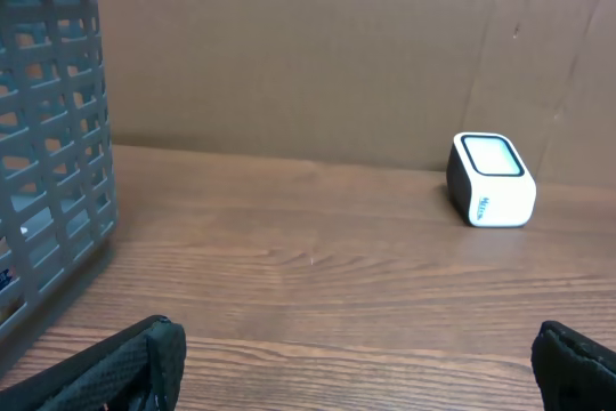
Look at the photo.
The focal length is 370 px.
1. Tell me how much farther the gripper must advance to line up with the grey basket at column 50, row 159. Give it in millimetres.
162 millimetres.
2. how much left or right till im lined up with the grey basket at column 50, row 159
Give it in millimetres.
Left by 202 millimetres.
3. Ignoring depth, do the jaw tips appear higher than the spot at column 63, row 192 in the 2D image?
No.
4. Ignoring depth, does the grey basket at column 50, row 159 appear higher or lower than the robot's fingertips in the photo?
Higher.
